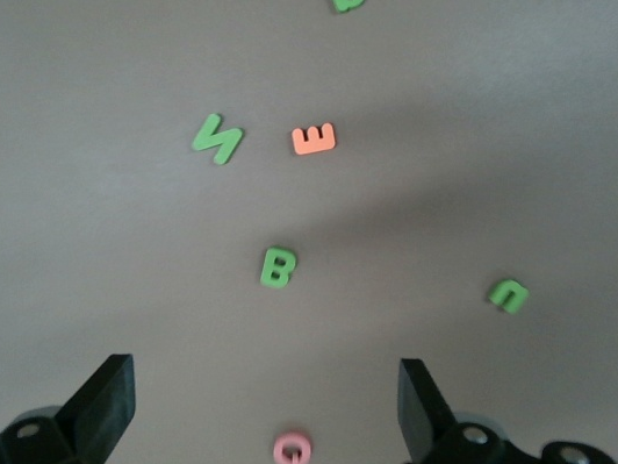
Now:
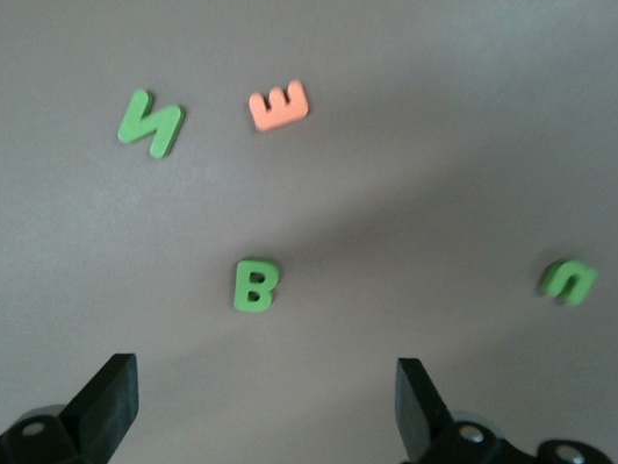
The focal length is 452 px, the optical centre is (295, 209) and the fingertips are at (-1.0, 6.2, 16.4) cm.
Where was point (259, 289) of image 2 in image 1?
[280, 271]
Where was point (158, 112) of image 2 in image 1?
[225, 131]
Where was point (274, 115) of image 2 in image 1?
[309, 145]
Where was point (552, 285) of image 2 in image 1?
[496, 296]
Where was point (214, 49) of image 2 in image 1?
[272, 90]
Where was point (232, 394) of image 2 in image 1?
[248, 348]
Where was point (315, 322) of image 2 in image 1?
[318, 300]
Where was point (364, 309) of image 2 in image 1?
[355, 295]
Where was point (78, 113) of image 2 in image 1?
[164, 124]
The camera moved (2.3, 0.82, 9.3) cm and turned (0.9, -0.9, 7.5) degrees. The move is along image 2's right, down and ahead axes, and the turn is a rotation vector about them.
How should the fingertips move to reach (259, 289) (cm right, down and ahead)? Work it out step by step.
Match in image 1: (280, 271)
Lens distortion: small
With the camera's turn undone = (280, 271) rotated by (-0.9, 0.9, -7.5) degrees = (296, 279)
Disparity in x = 296 - 259 = 37 px
Pixels from centre = 296 - 295 = 1 px
Depth = (focal length × move right - pixels from centre × move ahead) / disparity = (452 × 2.3 - 1 × 9.3) / 37 = (1039.6 - 9.3) / 37 = 1030.3 / 37 = 27.8 cm
Right of the camera = (x - centre x) × depth / focal length = (259 - 295) × 27.8 / 452 = -2.2 cm
Down from the camera = (y - centre y) × depth / focal length = (289 - 209) × 27.8 / 452 = 4.9 cm
From the fingertips = (right, down, depth) - fingertips = (-2.2, 4.9, 27.8) - (-1.0, 6.2, 16.4) = (-1.2, -1.3, 11.4) cm
If I closed now, would that point be between the fingertips? no
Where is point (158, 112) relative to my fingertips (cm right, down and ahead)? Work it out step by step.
Match in image 1: (225, 131)
Lens distortion: small
With the camera's turn undone = (225, 131) rotated by (-0.9, 0.9, -7.5) degrees = (223, 148)
Disparity in x = 223 - 158 = 65 px
Pixels from centre = 223 - 295 = -72 px
Depth = (focal length × move right - pixels from centre × move ahead) / disparity = (452 × 2.3 - (-72) × 9.3) / 65 = (1039.6 - (-669.6)) / 65 = 1709.2 / 65 = 26.3 cm
Right of the camera = (x - centre x) × depth / focal length = (158 - 295) × 26.3 / 452 = -8.0 cm
Down from the camera = (y - centre y) × depth / focal length = (112 - 209) × 26.3 / 452 = -5.6 cm
From the fingertips = (right, down, depth) - fingertips = (-8.0, -5.6, 26.3) - (-1.0, 6.2, 16.4) = (-7.0, -11.8, 9.9) cm
If I closed now, would that point be between the fingertips? no
